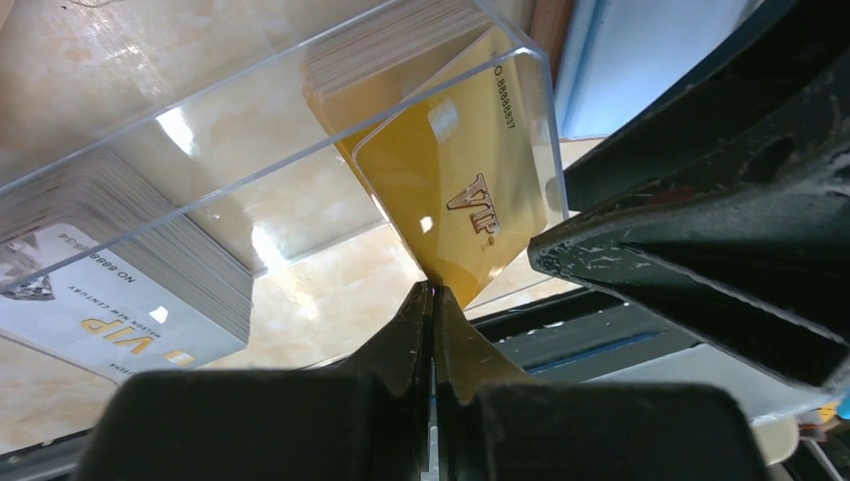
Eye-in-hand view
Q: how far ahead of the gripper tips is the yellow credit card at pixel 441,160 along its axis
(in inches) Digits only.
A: 0.5
